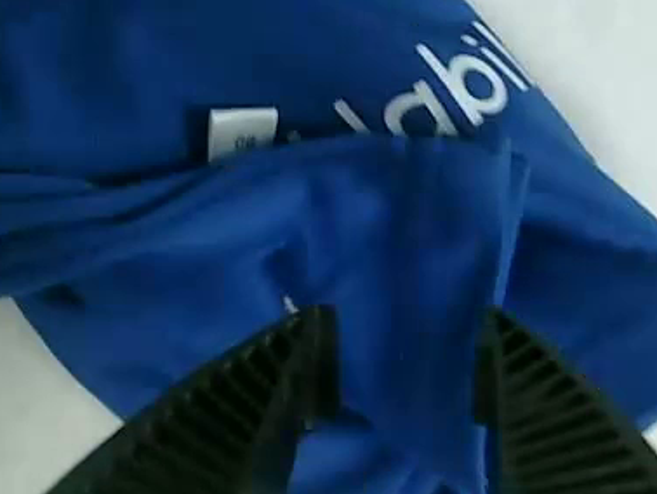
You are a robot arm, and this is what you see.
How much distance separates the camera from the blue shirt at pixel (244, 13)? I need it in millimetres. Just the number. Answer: 163
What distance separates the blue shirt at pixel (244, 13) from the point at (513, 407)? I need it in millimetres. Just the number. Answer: 102
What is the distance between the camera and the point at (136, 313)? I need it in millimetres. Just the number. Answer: 160
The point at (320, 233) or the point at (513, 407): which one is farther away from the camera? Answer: point at (320, 233)
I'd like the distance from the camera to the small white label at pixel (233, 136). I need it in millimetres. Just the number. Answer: 161
